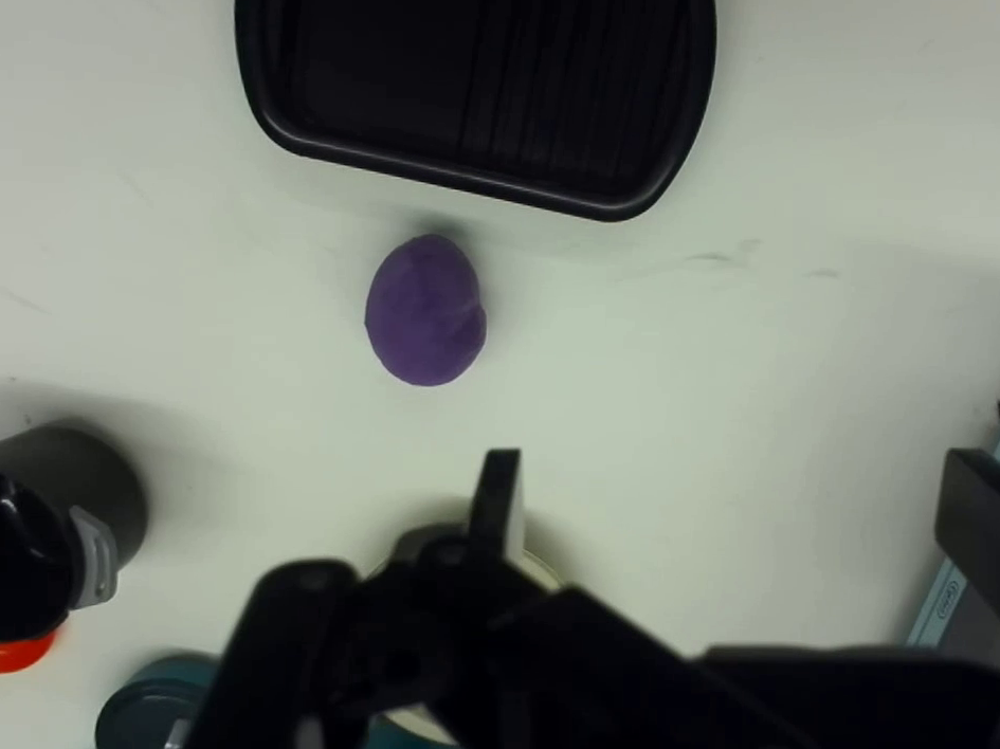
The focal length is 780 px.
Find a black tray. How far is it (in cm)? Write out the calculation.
Pixel: (517, 98)
Edges: (253, 108), (704, 108)
Apparent size = 704 − 253 = 451 px
Real size ≈ 25.6 cm
Distance from the camera = focal length × real size / apparent size = 780 × 25.6 / 451 = 44.3 cm
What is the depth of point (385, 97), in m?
0.454
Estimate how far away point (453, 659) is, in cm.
11.6
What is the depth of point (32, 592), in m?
0.469
